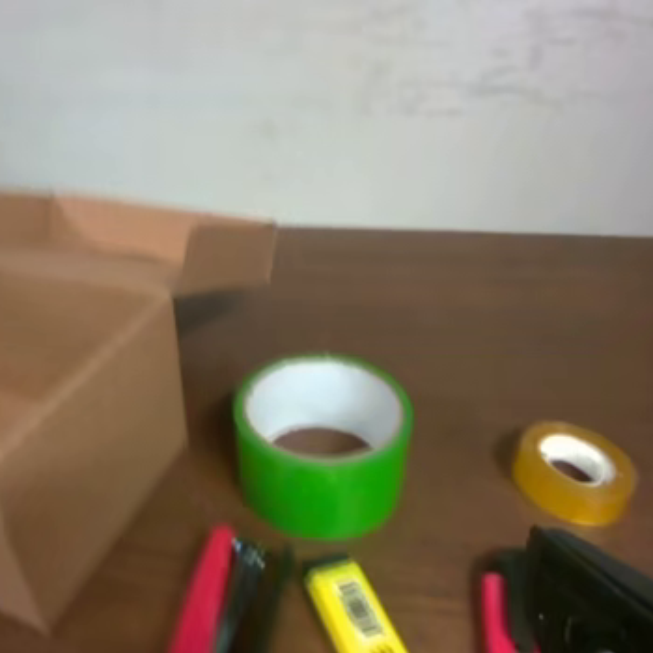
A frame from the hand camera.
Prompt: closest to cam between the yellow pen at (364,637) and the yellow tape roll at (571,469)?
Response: yellow pen

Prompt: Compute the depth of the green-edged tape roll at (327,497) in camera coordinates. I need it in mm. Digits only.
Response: 280

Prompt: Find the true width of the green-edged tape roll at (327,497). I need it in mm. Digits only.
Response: 81

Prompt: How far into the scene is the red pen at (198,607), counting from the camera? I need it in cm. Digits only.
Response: 24.9

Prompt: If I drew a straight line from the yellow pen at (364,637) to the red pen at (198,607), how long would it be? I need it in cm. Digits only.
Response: 6.8

